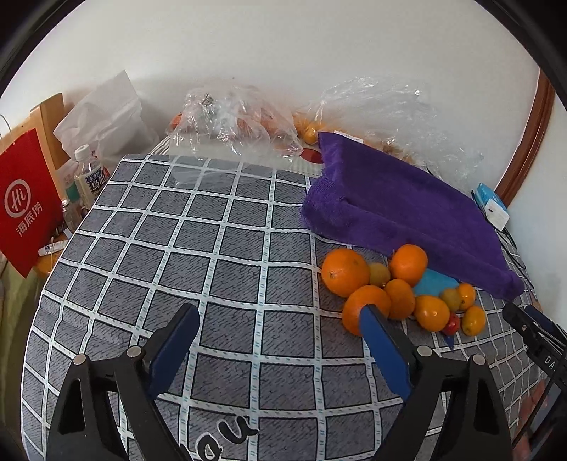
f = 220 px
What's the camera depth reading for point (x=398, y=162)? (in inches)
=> 12.8
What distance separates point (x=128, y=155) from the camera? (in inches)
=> 9.0
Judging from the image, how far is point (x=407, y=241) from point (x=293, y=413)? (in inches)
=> 7.3
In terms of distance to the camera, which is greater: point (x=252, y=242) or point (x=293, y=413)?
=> point (x=252, y=242)
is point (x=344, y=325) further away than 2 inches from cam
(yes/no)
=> yes
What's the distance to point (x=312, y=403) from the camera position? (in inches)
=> 4.5
